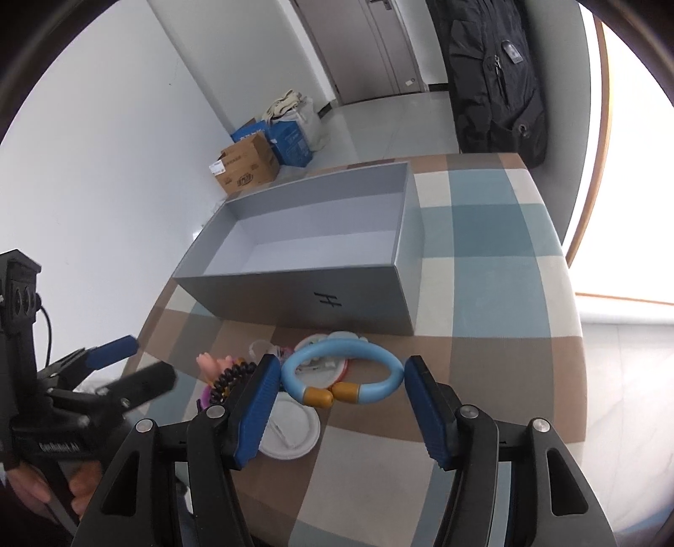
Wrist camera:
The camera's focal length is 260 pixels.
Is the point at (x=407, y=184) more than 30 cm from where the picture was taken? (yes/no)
no

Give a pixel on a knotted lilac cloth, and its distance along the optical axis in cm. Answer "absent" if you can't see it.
absent

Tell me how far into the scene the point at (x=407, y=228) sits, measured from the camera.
13.3 cm

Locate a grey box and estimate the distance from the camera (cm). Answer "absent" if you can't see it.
(x=295, y=295), 14.6 cm

